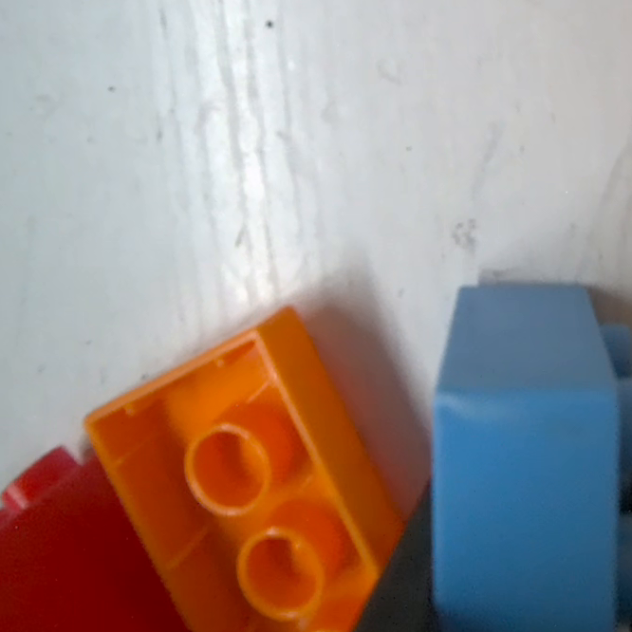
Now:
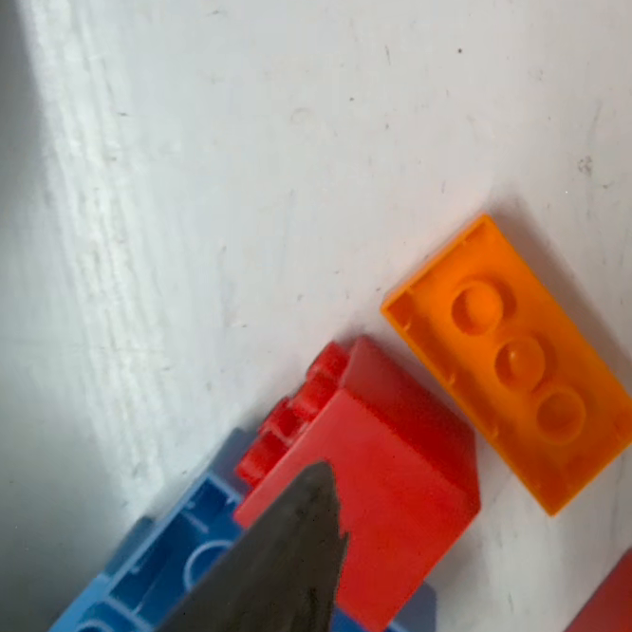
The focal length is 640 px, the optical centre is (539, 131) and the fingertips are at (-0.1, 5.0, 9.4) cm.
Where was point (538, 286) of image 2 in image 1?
[351, 438]
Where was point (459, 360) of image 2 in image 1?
[192, 536]
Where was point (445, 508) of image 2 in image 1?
out of view
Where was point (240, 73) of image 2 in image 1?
out of view
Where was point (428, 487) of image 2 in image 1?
out of view
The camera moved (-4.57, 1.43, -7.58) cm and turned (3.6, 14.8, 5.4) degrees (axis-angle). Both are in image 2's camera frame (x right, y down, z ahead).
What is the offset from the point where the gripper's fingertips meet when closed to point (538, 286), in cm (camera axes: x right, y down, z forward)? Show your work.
In image 1: (351, 438)
Lens distortion: small
Without the rotation = (351, 438) rotated by (-3.6, -14.8, -5.4) degrees = (179, 557)
Shift in x = 179 − 538 = -359 px
Pixels from centre = 179 − 539 = -360 px
Depth = (focal length × move right − pixels from centre × move ahead) ÷ shift = (640 × (-4.57) − (-360) × (-7.58)) ÷ (-359) = (-2924.8 − 2728.8) ÷ (-359) = -5653.6 ÷ (-359) = 15.7 cm
Right of the camera ≈ 0.0 cm
Down from the camera ≈ 3.6 cm
From the fingertips = (right, down, depth) − fingertips = (0.0, 3.6, 15.7) − (-0.1, 5.0, 9.4) = (0.1, -1.4, 6.3) cm
Between the fingers? no
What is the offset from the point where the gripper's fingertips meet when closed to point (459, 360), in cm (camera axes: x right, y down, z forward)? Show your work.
In image 1: (192, 536)
Lens distortion: small
Without the rotation = (192, 536) rotated by (-3.6, -14.8, -5.4) degrees = (-34, 735)
Shift in x = -34 − 459 = -493 px
Pixels from centre = -34 − 539 = -573 px
Depth = (focal length × move right − pixels from centre × move ahead) ÷ shift = (640 × (-4.57) − (-573) × (-7.58)) ÷ (-493) = (-2924.8 − 4343.34) ÷ (-493) = -7268.14 ÷ (-493) = 14.7 cm
Right of the camera ≈ -1.8 cm
Down from the camera ≈ 4.9 cm
From the fingertips = (right, down, depth) − fingertips = (-1.8, 4.9, 14.7) − (-0.1, 5.0, 9.4) = (-1.7, -0.1, 5.3) cm
Between the fingers? no
